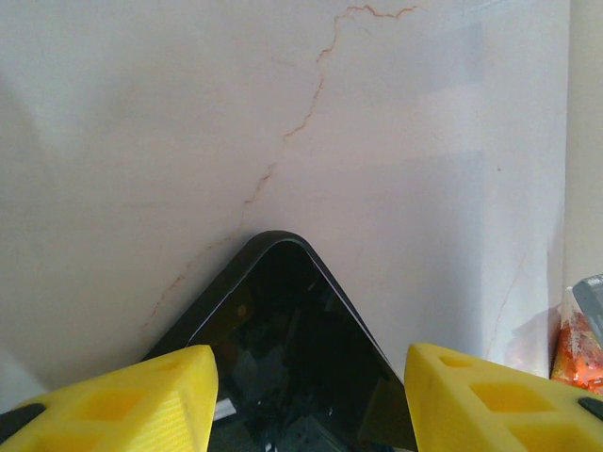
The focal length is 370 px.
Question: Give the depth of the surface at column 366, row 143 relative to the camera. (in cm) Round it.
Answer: Around 16 cm

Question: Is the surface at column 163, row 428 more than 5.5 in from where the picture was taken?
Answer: No

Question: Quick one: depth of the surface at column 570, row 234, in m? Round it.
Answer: Around 0.52 m

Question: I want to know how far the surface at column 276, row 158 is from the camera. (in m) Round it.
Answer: Around 0.13 m

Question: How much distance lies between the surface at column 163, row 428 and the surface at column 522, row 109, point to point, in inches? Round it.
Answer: Around 15 in

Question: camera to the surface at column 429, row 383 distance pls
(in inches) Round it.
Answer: Around 3 in

